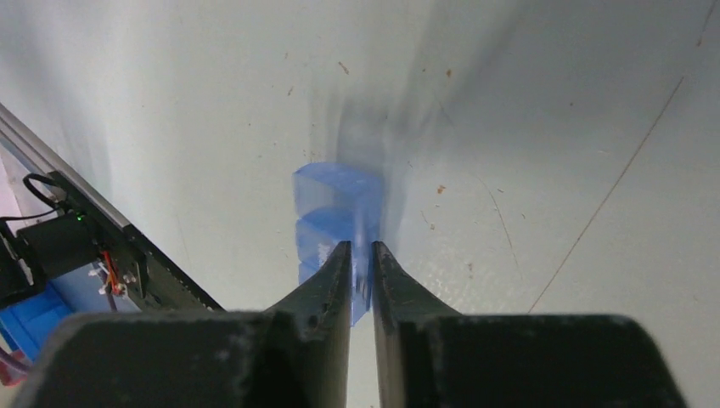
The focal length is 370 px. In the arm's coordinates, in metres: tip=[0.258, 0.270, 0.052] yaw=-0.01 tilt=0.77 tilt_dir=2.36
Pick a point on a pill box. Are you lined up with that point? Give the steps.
Pill box: at (334, 208)
Spot straight below the gripper: (406, 216)
Offset right in the image ~ -0.021 m
Offset up in the image ~ 0.009 m
Image right, in the arm's axes = (cos(yaw), sin(yaw)) = (cos(-0.01), sin(-0.01)) = (1.000, -0.010)
Image up, in the arm's axes = (-sin(yaw), cos(yaw)) = (0.010, 1.000)
Move = offset right * image right + offset up * image up = -0.021 * (1.000, -0.010) + 0.009 * (0.010, 1.000) = (-0.021, 0.009) m
Target = tip + move = (0.258, 0.270) + (-0.021, 0.009) = (0.237, 0.279) m
Length of the move = sqrt((-0.021)**2 + 0.009**2) = 0.023 m
Lined up (within 0.02 m)? 0.023 >= 0.02, so no
